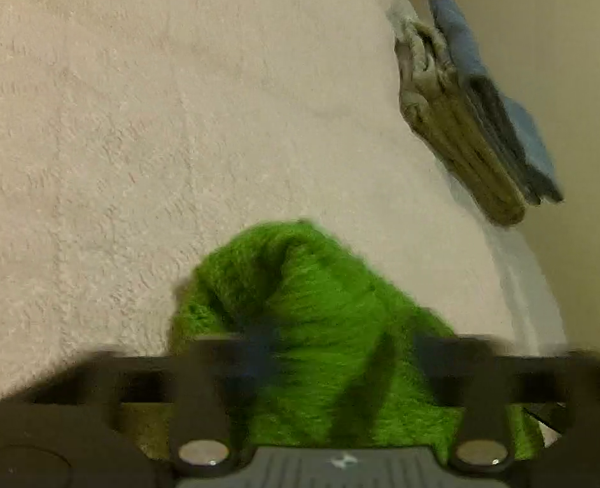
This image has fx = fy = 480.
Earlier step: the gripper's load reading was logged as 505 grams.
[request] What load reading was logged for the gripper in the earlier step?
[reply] The logged load reading was 505 grams.
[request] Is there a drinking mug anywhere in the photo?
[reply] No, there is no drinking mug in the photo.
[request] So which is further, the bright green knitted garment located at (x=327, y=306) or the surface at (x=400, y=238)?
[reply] Looks like the surface at (x=400, y=238).
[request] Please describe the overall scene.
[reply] A robot gripper is positioned over a bright fuzzy cloth item lying on a pale, textured cover. Near the upper right edge are some folded fabric items in brownish and blue-grey tones. A plain beige surface is visible beyond the edge on the right.
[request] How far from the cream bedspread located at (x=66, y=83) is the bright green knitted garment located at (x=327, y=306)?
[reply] Somewhere around 0.161 m.
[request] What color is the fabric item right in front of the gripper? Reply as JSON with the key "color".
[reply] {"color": "green"}
